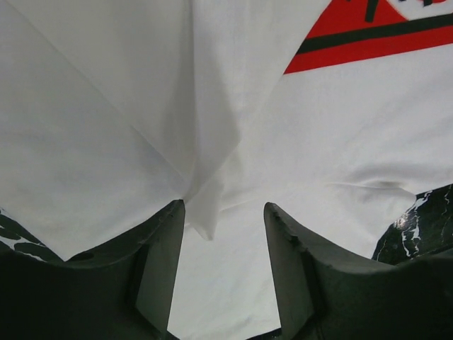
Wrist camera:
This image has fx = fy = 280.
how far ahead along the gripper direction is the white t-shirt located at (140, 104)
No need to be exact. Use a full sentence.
Along the tool axis, the white t-shirt located at (140, 104) sits beyond the tool tip by 4cm.
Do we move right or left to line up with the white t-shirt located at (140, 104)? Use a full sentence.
For alignment with the white t-shirt located at (140, 104), the direction of travel is left.
